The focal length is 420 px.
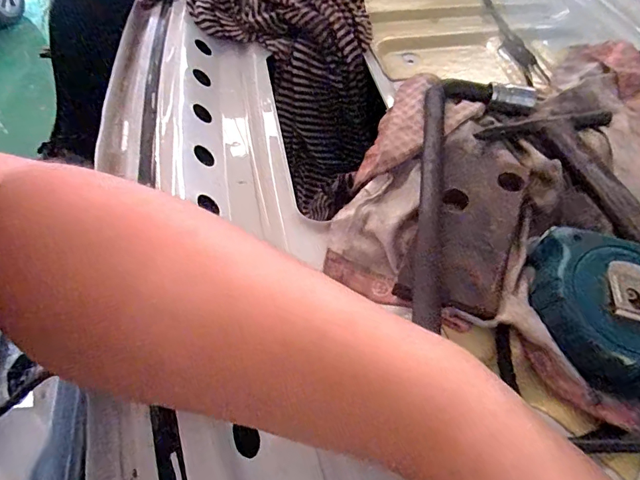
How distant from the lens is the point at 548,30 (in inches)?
18.43

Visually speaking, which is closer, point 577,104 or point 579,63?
point 577,104

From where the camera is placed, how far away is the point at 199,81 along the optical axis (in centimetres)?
38.3

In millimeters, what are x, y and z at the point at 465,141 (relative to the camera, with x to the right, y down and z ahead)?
(114, -77, 322)

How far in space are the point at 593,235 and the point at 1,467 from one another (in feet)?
2.31

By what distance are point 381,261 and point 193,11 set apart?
0.33 meters

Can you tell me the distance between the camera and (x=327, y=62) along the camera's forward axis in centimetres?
40.1

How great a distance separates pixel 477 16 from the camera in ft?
1.56

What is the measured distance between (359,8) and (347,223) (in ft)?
0.92

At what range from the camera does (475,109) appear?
13.22 inches

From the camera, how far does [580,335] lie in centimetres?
22.0

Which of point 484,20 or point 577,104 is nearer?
point 577,104

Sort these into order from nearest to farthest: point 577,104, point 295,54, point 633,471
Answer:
point 633,471, point 577,104, point 295,54

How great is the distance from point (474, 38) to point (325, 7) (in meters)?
0.17

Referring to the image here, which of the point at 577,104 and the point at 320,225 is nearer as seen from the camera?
the point at 320,225

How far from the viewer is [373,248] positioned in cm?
28.6

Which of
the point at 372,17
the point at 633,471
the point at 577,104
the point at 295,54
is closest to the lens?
the point at 633,471

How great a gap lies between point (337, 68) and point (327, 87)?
21mm

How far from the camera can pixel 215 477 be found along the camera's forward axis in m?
0.20

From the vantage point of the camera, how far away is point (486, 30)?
46.0cm

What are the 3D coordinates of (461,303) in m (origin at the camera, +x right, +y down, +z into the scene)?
(0.085, 0.037, 0.253)

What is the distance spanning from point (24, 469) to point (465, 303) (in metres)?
0.61

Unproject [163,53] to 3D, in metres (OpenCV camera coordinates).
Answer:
(-0.149, -0.179, 0.391)
